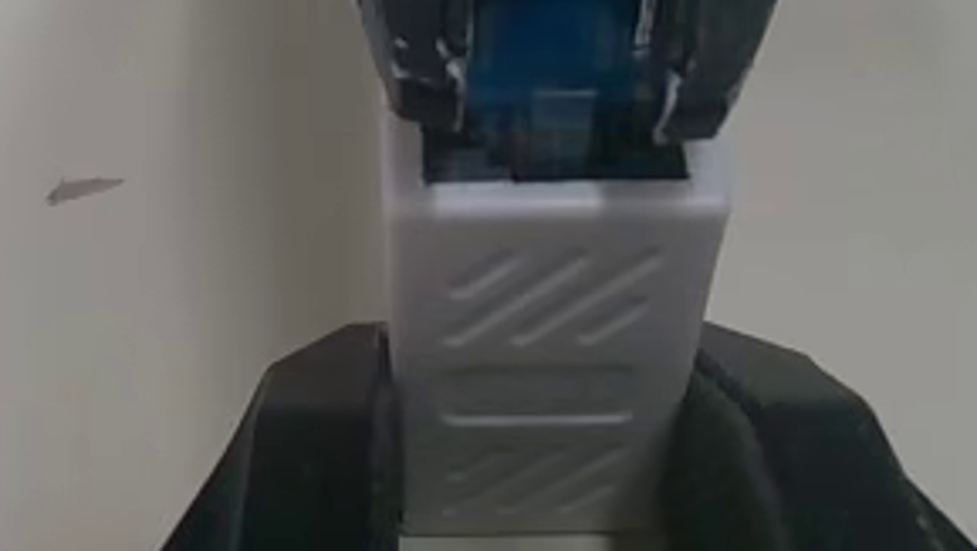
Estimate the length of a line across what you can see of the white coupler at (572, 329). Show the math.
Real size ≈ 1.8 cm
Edge pixels: (390, 329), (698, 329)
Size in pixels = 698 - 390 = 308 px
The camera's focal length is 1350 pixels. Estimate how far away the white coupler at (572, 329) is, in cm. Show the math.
Distance from the camera = focal length · real size / size in pixels = 1350 · 1.8 / 308 = 7.9 cm
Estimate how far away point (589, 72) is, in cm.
7.3
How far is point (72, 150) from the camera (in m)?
0.146
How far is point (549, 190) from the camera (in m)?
0.075
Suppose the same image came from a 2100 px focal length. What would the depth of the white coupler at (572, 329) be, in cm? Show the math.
Distance from the camera = focal length · real size / size in pixels = 2100 · 1.8 / 308 = 12.3 cm
